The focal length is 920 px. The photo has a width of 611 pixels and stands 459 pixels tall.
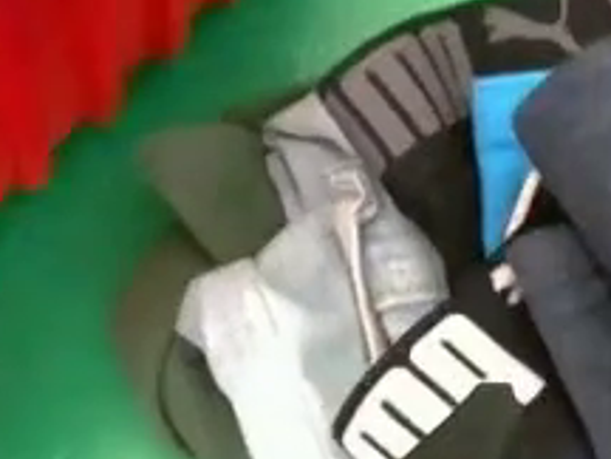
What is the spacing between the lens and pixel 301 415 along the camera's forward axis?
0.21 m

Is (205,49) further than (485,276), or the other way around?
(205,49)

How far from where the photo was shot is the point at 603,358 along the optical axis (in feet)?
0.55

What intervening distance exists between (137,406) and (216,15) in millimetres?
144

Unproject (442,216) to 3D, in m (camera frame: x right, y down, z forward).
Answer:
(0.033, -0.003, 0.213)

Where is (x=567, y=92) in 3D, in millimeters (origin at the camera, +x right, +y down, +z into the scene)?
(53, -28, 182)

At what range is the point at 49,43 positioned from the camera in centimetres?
24.5

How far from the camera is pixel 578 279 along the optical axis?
0.570ft

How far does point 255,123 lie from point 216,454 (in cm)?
10.3

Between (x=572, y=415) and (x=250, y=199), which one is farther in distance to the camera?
(x=250, y=199)

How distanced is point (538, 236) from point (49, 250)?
171mm

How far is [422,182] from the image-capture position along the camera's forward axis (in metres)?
0.21

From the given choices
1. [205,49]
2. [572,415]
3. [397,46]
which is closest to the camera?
[572,415]

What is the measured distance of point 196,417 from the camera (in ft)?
0.81

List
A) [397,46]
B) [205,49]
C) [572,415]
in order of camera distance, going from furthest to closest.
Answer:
[205,49] → [397,46] → [572,415]

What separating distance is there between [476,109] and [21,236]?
15.4 cm

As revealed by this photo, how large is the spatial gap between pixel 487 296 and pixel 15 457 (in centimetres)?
15.3

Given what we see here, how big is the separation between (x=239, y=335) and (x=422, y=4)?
0.18 meters

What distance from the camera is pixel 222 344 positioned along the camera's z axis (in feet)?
0.75

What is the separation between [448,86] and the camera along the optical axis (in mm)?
220

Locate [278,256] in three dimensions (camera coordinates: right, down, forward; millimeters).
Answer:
(-6, 7, 240)

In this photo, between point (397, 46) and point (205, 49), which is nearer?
point (397, 46)

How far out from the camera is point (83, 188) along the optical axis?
1.012 ft
